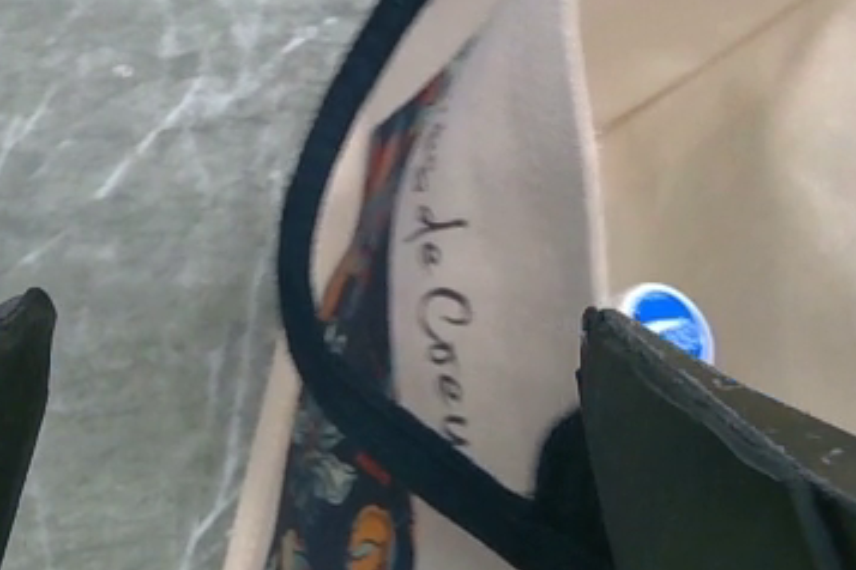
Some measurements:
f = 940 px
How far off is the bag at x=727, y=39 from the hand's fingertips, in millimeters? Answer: About 326 mm
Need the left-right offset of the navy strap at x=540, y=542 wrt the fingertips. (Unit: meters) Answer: 0.040 m to the right
